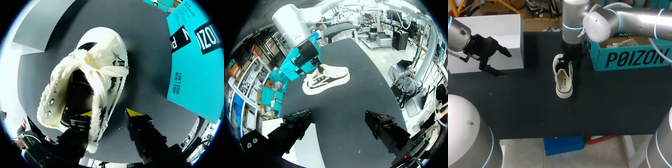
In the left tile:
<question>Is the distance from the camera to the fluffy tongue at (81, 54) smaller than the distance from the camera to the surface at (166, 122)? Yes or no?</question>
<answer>Yes</answer>
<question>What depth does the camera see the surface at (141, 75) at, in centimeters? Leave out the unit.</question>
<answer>15</answer>
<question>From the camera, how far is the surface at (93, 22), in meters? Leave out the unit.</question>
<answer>0.14</answer>
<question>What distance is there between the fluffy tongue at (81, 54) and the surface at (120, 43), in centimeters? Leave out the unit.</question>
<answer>5</answer>
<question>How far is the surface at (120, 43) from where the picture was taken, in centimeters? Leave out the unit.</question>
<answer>9</answer>
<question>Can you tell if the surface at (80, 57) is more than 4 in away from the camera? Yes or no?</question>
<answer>No</answer>
